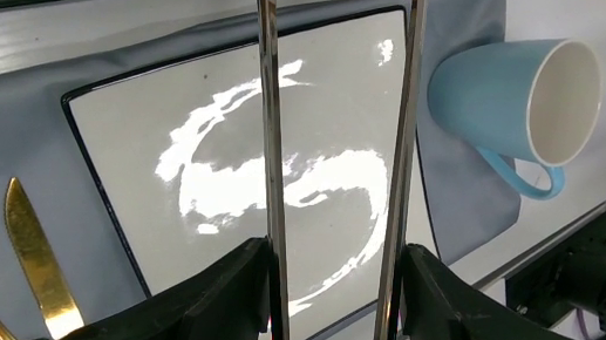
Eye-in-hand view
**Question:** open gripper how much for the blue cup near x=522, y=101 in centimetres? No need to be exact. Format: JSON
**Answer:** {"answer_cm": 12}

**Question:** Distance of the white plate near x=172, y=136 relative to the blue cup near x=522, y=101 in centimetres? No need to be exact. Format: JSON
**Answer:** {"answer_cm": 21}

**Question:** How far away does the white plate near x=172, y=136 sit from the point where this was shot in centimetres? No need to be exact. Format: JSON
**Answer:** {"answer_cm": 26}

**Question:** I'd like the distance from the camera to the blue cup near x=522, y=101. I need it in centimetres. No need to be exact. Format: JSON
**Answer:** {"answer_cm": 28}

